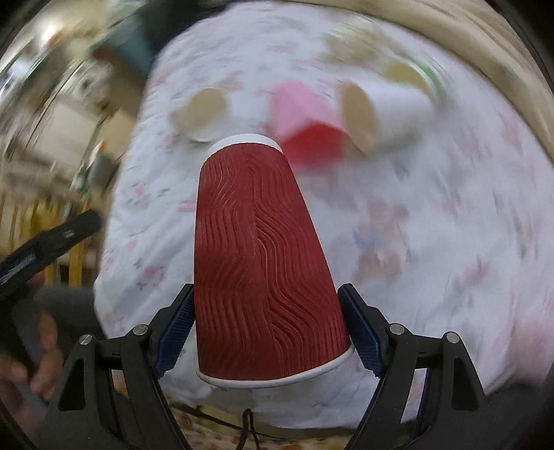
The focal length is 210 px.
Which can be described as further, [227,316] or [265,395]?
[265,395]

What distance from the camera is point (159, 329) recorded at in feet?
0.225

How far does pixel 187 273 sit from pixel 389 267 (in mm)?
197

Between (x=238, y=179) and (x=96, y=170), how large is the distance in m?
1.619

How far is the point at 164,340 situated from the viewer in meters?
0.065

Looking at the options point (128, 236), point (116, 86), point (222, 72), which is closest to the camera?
point (128, 236)

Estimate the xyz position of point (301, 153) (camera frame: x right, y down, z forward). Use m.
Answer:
(0.028, -0.066, 0.172)

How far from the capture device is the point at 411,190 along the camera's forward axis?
0.165 metres

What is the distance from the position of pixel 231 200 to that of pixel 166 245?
17.3 centimetres

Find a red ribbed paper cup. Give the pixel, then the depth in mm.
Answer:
(260, 256), 82 mm

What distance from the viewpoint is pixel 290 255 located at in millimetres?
85

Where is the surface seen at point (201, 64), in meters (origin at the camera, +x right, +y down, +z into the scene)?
(-0.140, -0.343, 0.326)

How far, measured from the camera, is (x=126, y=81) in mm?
380

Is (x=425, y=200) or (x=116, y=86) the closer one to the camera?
(x=425, y=200)

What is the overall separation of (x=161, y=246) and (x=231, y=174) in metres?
0.173

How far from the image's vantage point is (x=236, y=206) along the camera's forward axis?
0.094 m

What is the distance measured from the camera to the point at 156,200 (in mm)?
261

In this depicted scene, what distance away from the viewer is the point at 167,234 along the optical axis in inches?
9.31
